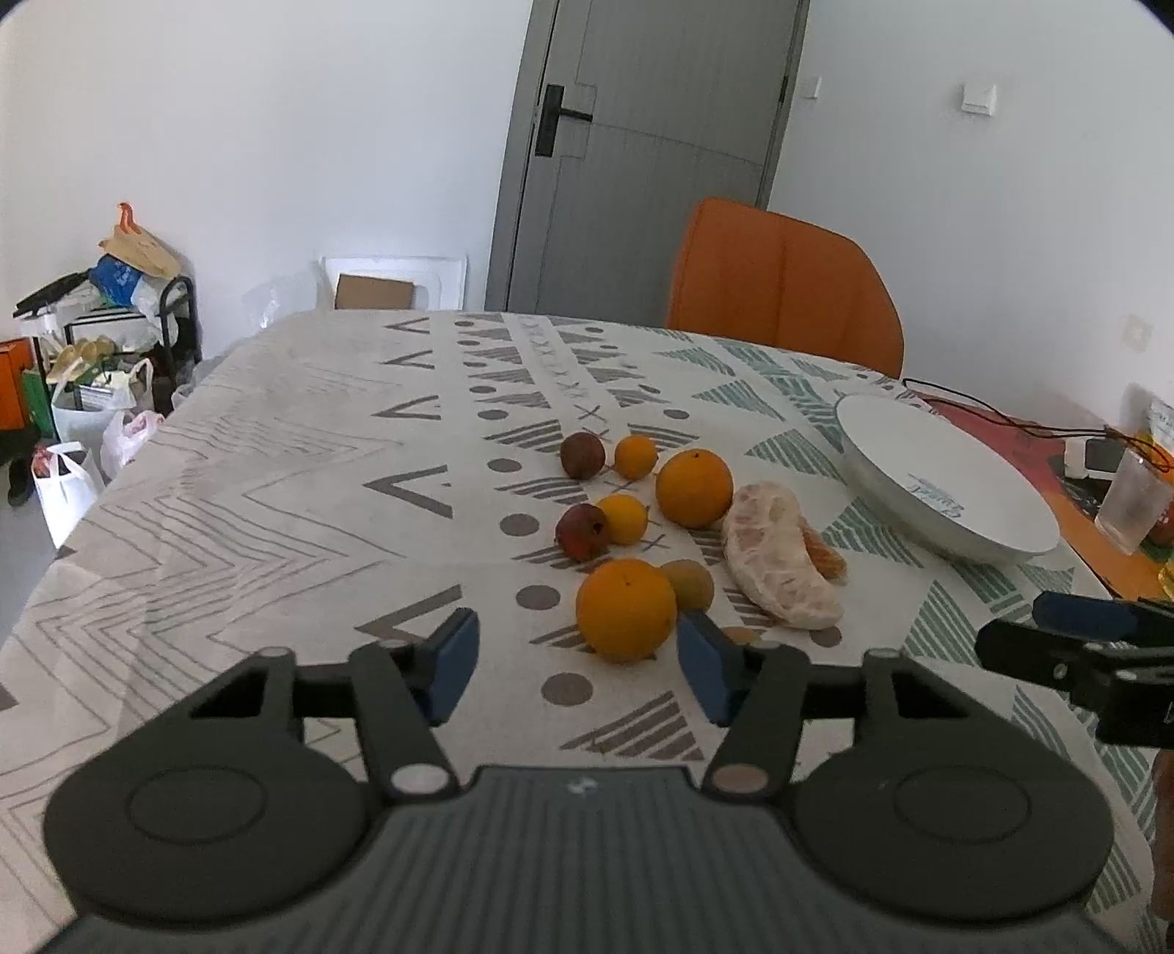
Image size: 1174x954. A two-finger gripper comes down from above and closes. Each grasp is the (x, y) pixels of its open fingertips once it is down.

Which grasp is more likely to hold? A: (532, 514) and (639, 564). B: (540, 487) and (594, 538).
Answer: A

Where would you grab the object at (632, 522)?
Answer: [[514, 522], [682, 541]]

